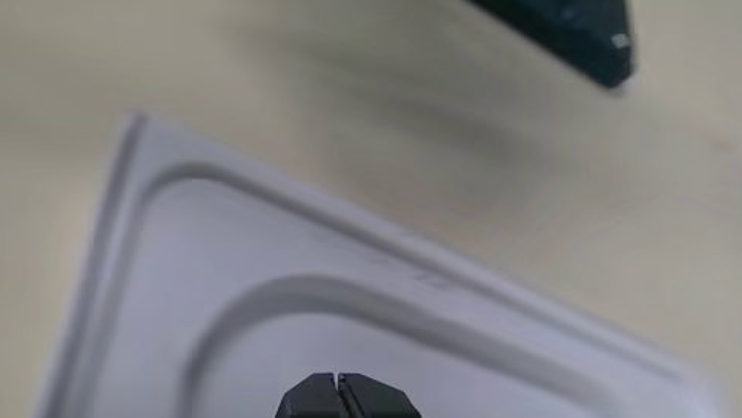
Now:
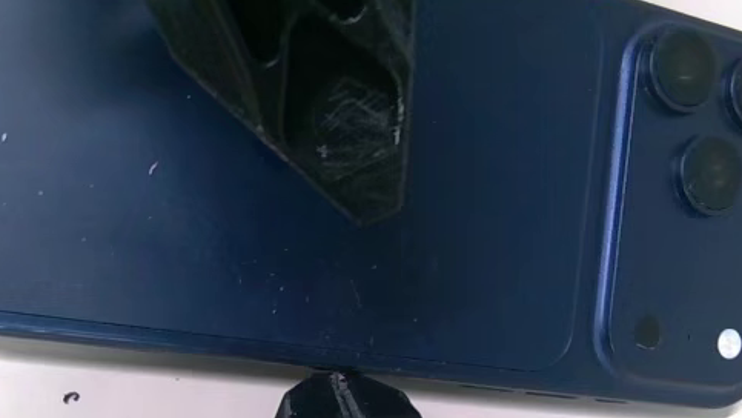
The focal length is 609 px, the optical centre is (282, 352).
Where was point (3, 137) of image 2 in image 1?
out of view
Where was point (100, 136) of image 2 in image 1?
out of view
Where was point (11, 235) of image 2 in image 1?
out of view
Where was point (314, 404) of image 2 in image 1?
on the gripper
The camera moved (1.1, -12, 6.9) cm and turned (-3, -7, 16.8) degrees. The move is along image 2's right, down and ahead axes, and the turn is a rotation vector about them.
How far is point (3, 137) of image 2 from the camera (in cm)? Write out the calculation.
In image 1: out of view, so can't triangulate
Estimated depth ≈ 8.7 cm
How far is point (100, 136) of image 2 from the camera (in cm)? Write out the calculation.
In image 1: out of view, so can't triangulate
Estimated depth ≈ 9.0 cm
